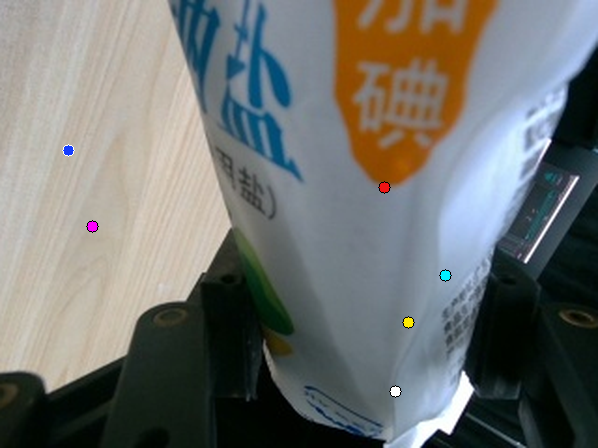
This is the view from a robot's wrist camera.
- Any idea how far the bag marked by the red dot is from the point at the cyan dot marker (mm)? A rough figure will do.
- The Euclidean distance from the bag marked by the red dot to the point at the cyan dot marker measures 19 millimetres.
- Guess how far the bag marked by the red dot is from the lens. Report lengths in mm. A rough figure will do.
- The bag marked by the red dot appears at a camera distance of 51 millimetres.
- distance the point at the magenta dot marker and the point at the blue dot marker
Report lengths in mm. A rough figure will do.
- The distance of the point at the magenta dot marker from the point at the blue dot marker is about 50 millimetres.
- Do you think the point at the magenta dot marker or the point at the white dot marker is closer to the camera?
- Depth-wise, of the point at the magenta dot marker and the point at the white dot marker, the nearer is the point at the white dot marker.
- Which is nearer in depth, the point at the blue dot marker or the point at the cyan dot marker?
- Of the point at the cyan dot marker and the point at the blue dot marker, the one nearer the lens is the point at the cyan dot marker.
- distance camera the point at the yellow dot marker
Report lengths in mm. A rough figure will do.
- The camera is separated from the point at the yellow dot marker by 64 millimetres.
